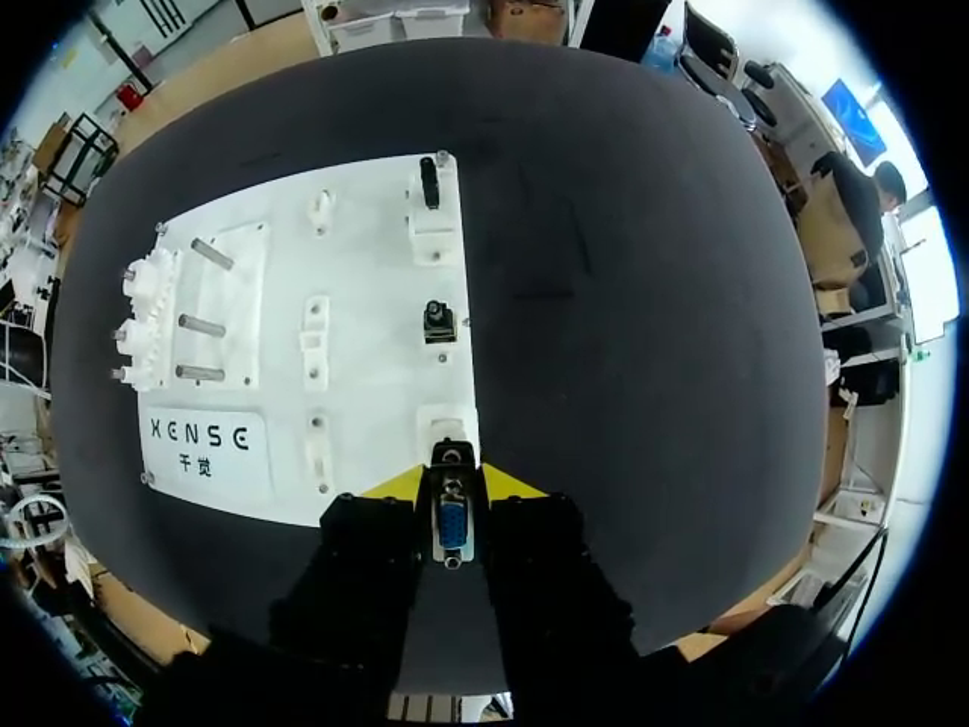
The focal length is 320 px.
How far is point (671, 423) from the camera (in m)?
0.193
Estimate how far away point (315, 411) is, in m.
0.177
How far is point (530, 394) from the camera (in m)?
0.191
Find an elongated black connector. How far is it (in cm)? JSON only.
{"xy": [427, 185], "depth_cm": 15.2}
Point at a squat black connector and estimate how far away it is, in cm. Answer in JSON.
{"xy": [436, 321], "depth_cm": 16.1}
